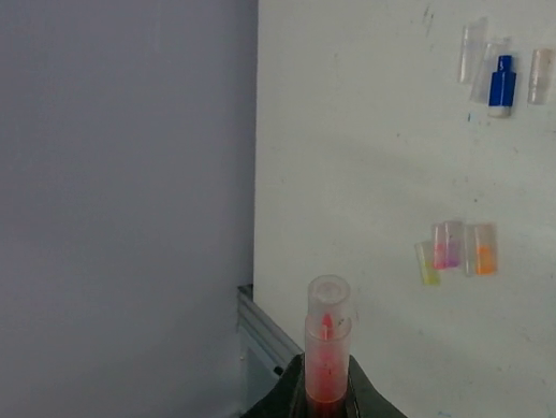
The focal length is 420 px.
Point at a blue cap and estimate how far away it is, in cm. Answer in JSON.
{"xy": [501, 91], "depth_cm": 29.1}
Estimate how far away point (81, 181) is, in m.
0.530
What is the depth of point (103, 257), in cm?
58.7
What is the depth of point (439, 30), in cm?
33.1
